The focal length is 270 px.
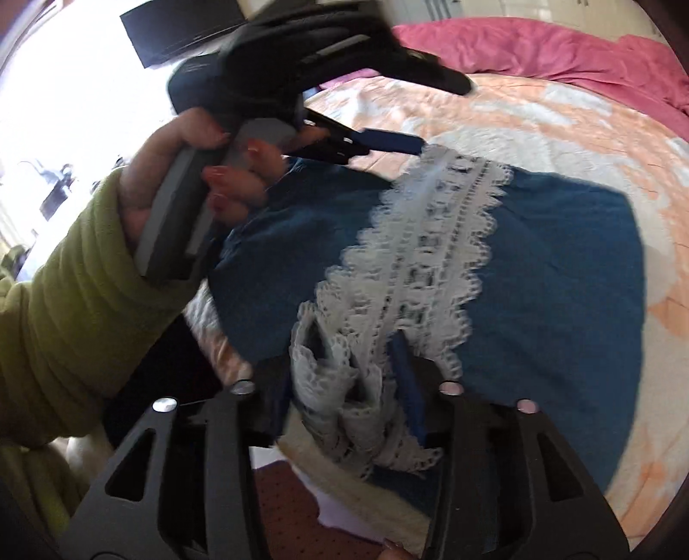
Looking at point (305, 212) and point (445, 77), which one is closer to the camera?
point (445, 77)

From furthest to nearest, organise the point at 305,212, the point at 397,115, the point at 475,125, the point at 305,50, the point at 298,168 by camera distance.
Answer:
the point at 397,115 → the point at 475,125 → the point at 298,168 → the point at 305,212 → the point at 305,50

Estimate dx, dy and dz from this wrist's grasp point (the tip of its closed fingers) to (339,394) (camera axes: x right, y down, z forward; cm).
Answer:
(-0.3, 0.9, -3.6)

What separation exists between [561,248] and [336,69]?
0.503ft

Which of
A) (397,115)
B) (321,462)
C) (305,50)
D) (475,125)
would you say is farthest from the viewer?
(397,115)

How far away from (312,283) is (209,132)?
106mm

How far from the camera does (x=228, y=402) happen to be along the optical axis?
0.222 ft

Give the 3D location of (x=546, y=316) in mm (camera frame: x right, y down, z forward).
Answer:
(97, 20, 99)

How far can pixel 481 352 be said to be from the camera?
0.337ft

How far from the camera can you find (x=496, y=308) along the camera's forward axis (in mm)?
110

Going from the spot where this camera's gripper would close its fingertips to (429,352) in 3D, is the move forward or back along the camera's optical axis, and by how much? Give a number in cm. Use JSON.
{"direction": "back", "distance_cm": 2.0}

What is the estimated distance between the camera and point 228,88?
95 mm

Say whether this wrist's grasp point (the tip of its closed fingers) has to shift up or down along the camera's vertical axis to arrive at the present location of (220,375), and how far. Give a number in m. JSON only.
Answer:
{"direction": "down", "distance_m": 0.046}

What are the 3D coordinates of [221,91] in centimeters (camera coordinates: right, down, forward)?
(-5.9, -8.9, 9.6)

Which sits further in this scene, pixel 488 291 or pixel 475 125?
pixel 475 125

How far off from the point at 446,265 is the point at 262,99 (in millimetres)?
125

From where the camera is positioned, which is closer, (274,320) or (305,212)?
(274,320)

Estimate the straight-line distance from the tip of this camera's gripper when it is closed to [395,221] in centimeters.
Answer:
7.2

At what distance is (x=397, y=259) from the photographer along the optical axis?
0.130 m

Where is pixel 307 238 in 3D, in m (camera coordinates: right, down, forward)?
(-0.025, -0.025, 0.178)

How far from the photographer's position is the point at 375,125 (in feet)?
1.173

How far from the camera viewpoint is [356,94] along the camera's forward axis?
1.677 feet

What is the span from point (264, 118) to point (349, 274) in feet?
0.316

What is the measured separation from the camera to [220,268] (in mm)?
171

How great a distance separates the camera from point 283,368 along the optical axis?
0.297 ft

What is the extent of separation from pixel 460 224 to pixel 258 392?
0.409 ft
